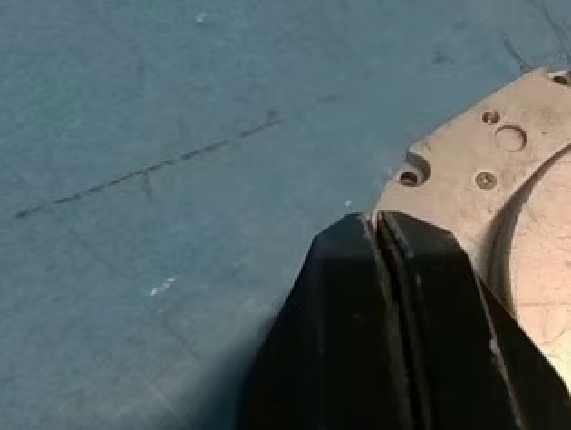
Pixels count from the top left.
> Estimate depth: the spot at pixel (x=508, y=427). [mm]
62 millimeters
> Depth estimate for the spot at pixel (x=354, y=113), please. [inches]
6.1 inches
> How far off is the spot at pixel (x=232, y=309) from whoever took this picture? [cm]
12.2 centimeters
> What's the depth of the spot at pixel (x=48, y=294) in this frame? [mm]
115 millimeters
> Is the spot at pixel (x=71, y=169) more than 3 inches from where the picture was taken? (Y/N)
Y
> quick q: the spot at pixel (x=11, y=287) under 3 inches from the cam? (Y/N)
N
